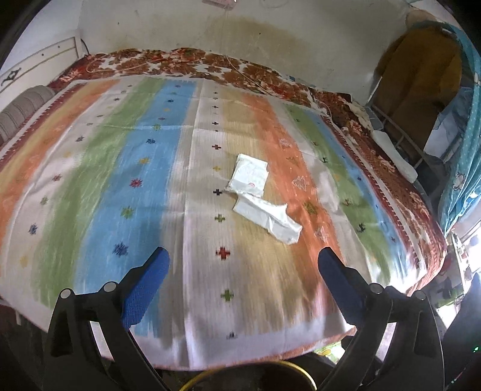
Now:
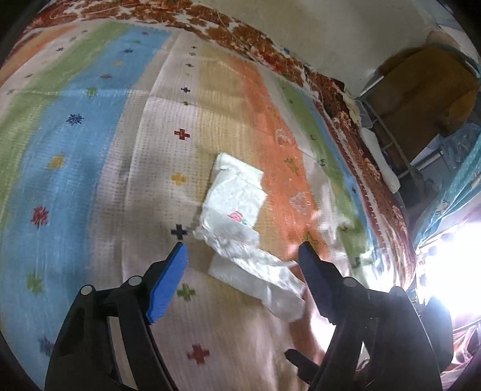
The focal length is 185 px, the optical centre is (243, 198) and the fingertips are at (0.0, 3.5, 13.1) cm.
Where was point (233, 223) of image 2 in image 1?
[247, 185]
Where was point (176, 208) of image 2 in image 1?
[215, 181]
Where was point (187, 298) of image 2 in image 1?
[220, 221]
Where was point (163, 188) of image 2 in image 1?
[208, 172]
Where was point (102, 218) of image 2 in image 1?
[174, 184]
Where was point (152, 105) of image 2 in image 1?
[197, 133]
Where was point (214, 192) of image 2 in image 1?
[236, 172]
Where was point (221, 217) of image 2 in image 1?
[240, 183]
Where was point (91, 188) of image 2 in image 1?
[167, 172]
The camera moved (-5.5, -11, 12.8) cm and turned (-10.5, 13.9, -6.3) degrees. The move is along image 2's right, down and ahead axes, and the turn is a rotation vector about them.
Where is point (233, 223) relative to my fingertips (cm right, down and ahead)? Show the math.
Same point in image 1: (247, 185)
Lens distortion: small
Without the rotation = (247, 185) rotated by (10.5, -13.9, 6.3) degrees = (204, 147)
Parallax in y = 147 - 223 = -76 px
Pixels from centre = 147 - 198 = -51 px
Depth = (focal length * move down - pixels from centre * move ahead) / parallax = (185 * (-11) - (-51) * 12.8) / (-76) = (-2035 - (-652.8)) / (-76) = -1382.2 / (-76) = 18.2 cm
Right of the camera = (x - centre x) * depth / focal length = (233 - 243) * 18.2 / 185 = -1.0 cm
Down from the camera = (y - centre y) * depth / focal length = (223 - 198) * 18.2 / 185 = 2.5 cm
Offset = (right, down, depth) - fingertips = (-1.0, 2.5, 18.2) - (0.0, 3.5, 13.1) = (-1.0, -1.0, 5.1) cm
Would closing now pinch that exact spot? no
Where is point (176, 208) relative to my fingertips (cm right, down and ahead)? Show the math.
Same point in image 1: (215, 181)
Lens distortion: small
Without the rotation = (215, 181) rotated by (10.5, -13.9, 6.3) degrees = (169, 137)
Parallax in y = 137 - 208 = -71 px
Pixels from centre = 137 - 198 = -61 px
Depth = (focal length * move down - pixels from centre * move ahead) / parallax = (185 * (-11) - (-61) * 12.8) / (-71) = (-2035 - (-780.8)) / (-71) = -1254.2 / (-71) = 17.7 cm
Right of the camera: about -6.8 cm
Down from the camera: about 1.0 cm
Offset = (right, down, depth) - fingertips = (-6.8, 1.0, 17.7) - (0.0, 3.5, 13.1) = (-6.8, -2.5, 4.6) cm
Would closing now pinch that exact spot? no
